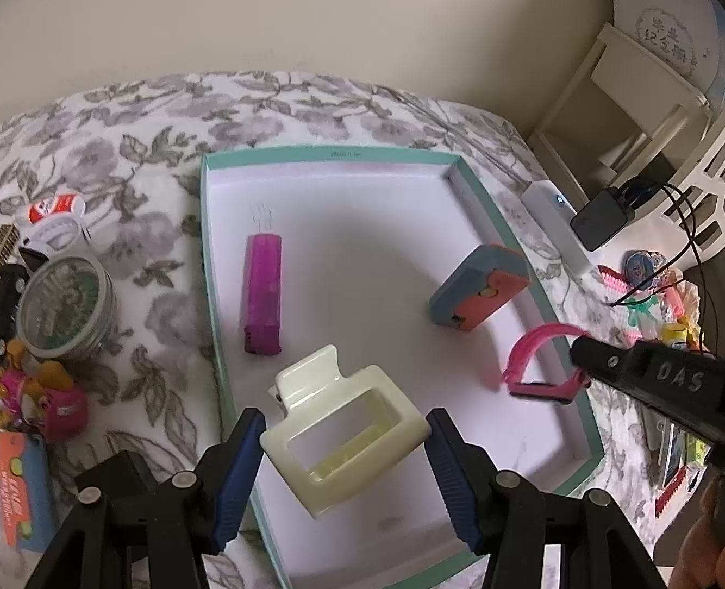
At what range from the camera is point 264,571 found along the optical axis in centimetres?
12.1

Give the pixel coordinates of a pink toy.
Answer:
[45, 397]

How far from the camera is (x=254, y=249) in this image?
0.664 feet

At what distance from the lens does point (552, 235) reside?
1.063 ft

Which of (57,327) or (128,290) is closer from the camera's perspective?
(57,327)

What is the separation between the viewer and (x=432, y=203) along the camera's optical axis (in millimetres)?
285

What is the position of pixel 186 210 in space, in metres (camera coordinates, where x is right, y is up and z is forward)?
(-0.126, 0.064, 0.215)

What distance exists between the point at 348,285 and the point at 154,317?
0.12 m

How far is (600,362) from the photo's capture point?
0.445 feet

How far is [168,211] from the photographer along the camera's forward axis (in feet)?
0.69

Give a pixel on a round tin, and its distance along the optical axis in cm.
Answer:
(67,299), 13.4 cm

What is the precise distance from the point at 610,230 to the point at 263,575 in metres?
0.39

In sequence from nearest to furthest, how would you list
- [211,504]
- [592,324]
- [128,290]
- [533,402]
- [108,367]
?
1. [211,504]
2. [108,367]
3. [128,290]
4. [533,402]
5. [592,324]

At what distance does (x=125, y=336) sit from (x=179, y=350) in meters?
0.04

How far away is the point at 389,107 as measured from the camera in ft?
1.20

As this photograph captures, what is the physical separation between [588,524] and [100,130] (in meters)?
0.44

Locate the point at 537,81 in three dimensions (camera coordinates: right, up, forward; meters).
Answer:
(0.298, 0.369, 0.426)

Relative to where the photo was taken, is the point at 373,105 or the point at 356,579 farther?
the point at 373,105

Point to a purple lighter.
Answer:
[263,294]

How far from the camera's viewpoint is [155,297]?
0.584ft
